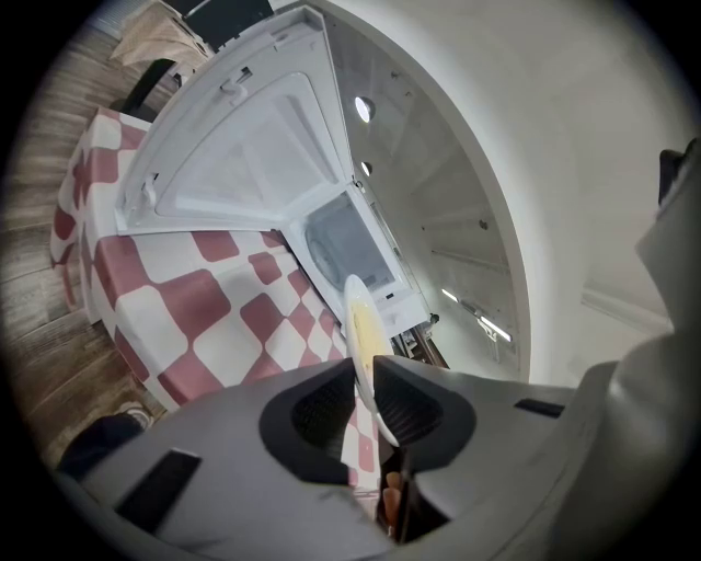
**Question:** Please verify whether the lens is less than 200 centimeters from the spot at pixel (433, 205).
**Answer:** No.

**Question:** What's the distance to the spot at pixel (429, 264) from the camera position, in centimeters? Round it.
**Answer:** Around 490 centimeters.

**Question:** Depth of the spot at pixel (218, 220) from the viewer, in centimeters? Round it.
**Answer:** Around 20 centimeters.

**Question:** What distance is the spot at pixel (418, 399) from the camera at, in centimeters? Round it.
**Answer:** Around 6 centimeters.

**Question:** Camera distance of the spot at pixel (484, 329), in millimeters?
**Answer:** Around 3693 millimeters.

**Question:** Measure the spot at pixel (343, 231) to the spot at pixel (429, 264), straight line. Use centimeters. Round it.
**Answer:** Around 479 centimeters.

